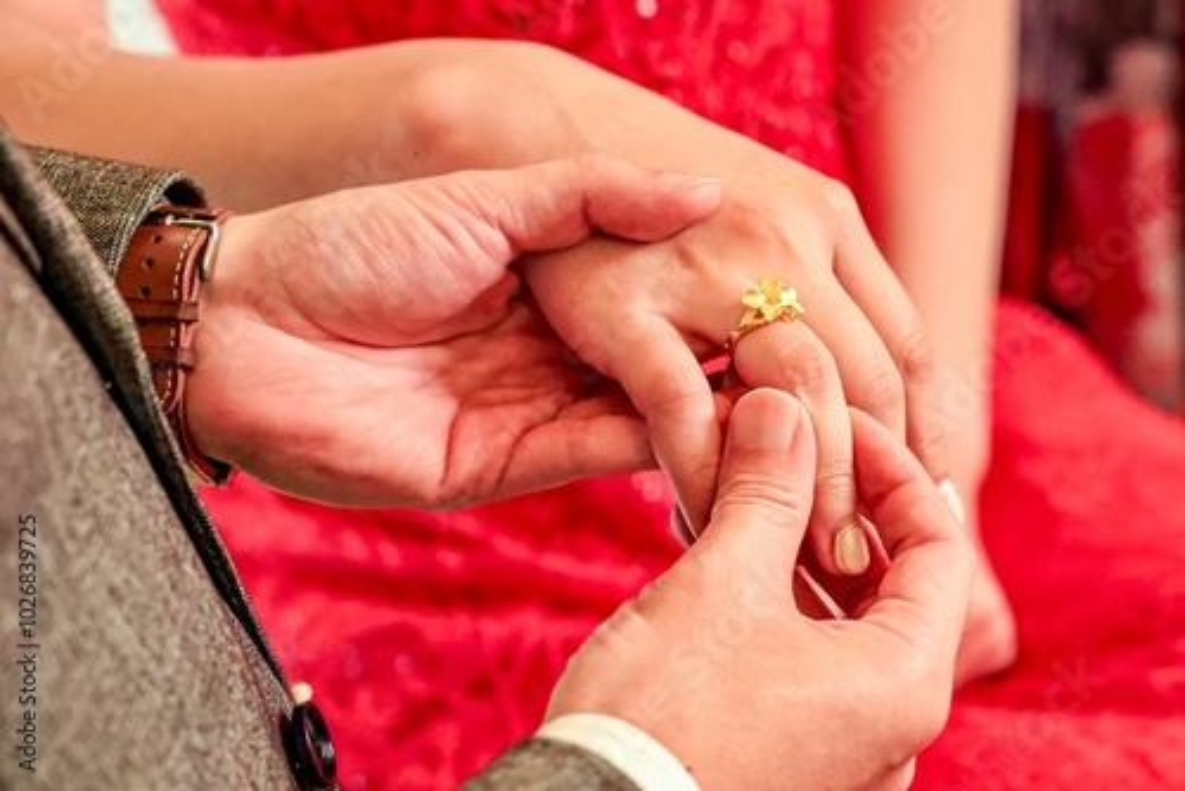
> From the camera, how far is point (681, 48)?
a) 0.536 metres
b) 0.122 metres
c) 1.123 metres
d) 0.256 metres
a
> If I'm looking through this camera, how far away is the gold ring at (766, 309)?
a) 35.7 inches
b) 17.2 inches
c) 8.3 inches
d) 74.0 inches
b
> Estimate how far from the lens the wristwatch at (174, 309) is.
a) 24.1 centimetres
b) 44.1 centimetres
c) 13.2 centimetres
b
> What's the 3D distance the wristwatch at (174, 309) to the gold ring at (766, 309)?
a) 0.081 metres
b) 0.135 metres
b
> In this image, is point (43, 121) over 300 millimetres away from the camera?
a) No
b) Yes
b
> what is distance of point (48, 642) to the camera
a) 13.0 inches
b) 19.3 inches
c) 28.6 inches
a
